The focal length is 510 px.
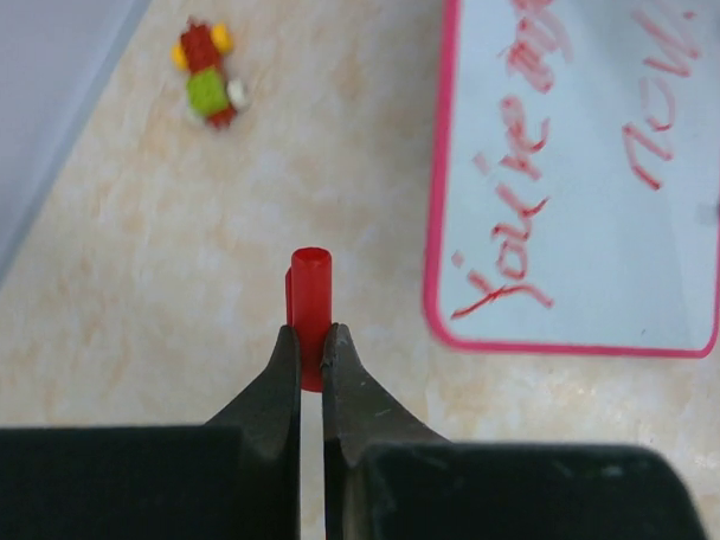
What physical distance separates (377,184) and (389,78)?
10.1 cm

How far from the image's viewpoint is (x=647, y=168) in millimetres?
335

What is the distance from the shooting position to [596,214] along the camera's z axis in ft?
0.999

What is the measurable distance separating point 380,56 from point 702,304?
1.096ft

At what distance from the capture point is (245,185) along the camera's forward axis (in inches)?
19.77

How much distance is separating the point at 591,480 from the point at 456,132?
0.225 m

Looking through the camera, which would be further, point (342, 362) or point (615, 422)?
point (615, 422)

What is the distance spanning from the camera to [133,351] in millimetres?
514

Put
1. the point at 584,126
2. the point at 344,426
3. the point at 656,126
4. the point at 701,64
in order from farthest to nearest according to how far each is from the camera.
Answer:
the point at 701,64 → the point at 656,126 → the point at 584,126 → the point at 344,426

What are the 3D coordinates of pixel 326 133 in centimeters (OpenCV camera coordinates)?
(-3.3, -13.1, 49.0)

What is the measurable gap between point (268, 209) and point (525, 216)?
28.7cm

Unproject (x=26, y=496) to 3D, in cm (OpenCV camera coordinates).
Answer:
(-2.1, 1.4, 3.0)

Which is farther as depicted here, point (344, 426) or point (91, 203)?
point (91, 203)

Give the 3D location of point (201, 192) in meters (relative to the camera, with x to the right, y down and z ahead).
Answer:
(-0.162, -0.079, 0.511)

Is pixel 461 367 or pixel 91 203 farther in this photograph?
pixel 91 203

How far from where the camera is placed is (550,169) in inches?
11.04

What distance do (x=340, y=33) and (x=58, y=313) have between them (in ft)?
1.378

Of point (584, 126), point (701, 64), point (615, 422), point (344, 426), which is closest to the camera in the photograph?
point (344, 426)

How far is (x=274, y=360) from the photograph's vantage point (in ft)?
0.357

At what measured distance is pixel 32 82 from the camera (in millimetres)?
493

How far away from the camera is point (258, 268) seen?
0.492 metres

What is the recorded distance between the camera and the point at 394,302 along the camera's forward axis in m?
0.464

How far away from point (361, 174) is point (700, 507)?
0.378 metres
